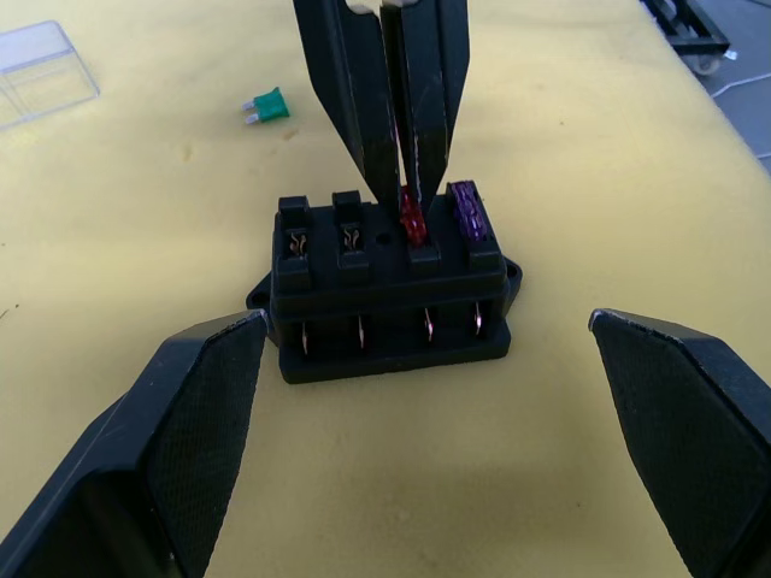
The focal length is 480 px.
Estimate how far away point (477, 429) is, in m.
0.118
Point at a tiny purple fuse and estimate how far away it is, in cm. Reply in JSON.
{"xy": [470, 217], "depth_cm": 12.1}
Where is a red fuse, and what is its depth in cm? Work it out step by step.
Position in the image: (411, 217)
Opposite edges: (401, 189), (420, 246)
Apparent size = √((420 − 401)² + (246 − 189)²) = 60 px
Real size ≈ 1.5 cm
Depth = focal length × real size / apparent size = 480 × 1.5 / 60 = 12.0 cm
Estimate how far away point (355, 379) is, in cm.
12.9
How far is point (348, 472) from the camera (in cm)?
11.3
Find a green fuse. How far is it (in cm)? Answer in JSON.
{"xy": [269, 105], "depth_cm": 19.5}
